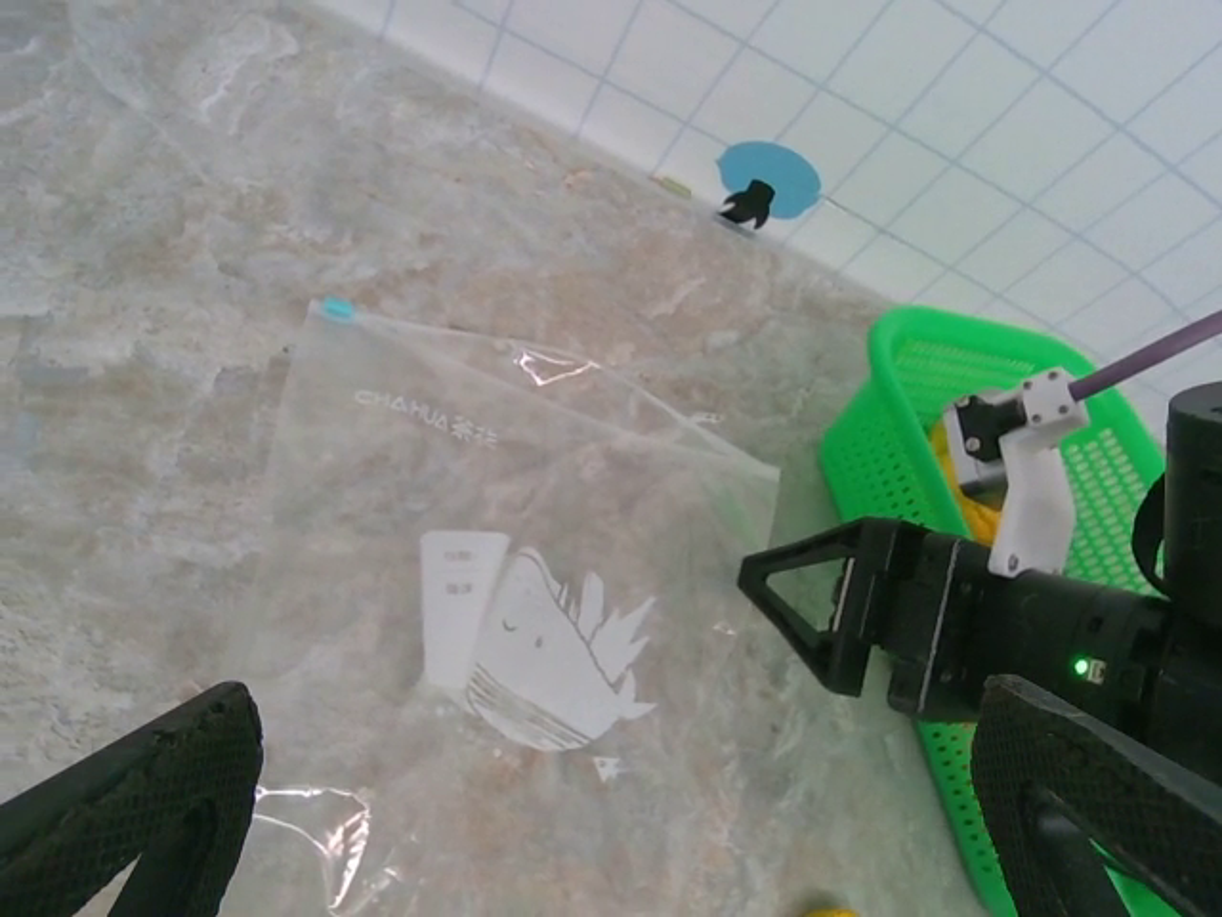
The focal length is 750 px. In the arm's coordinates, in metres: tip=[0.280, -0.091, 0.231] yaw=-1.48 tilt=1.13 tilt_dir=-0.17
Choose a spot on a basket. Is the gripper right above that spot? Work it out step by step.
Basket: pixel (930, 358)
Where the gripper would land: (320, 867)
Gap right in the image ≈ 0.306 m
Gap up in the image ≈ 0.294 m
Image right, in the arm's axes = (cos(yaw), sin(yaw)) = (cos(-1.48), sin(-1.48)) = (0.091, -0.996)
Image up, in the arm's axes = (-sin(yaw), cos(yaw)) = (0.996, 0.091)
Move = gap right × image right + gap up × image up = 0.306 × (0.091, -0.996) + 0.294 × (0.996, 0.091) = (0.321, -0.278) m
New position = tip + move = (0.280, -0.091) + (0.321, -0.278) = (0.601, -0.369) m
Distance to move = √(0.321² + (-0.278)²) = 0.425 m
Lined up (within 0.02 m)? 0.425 ≥ 0.02, so no
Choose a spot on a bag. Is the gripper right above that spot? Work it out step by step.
Bag: pixel (485, 635)
Where the gripper would land: (320, 867)
Gap right in the image ≈ 0.053 m
Gap up in the image ≈ 0.095 m
Image right, in the arm's axes = (cos(yaw), sin(yaw)) = (cos(-1.48), sin(-1.48)) = (0.091, -0.996)
Image up, in the arm's axes = (-sin(yaw), cos(yaw)) = (0.996, 0.091)
Move = gap right × image right + gap up × image up = 0.053 × (0.091, -0.996) + 0.095 × (0.996, 0.091) = (0.099, -0.044) m
New position = tip + move = (0.280, -0.091) + (0.099, -0.044) = (0.379, -0.135) m
Distance to move = √(0.099² + (-0.044)²) = 0.108 m
Lined up (within 0.02 m)? 0.108 ≥ 0.02, so no
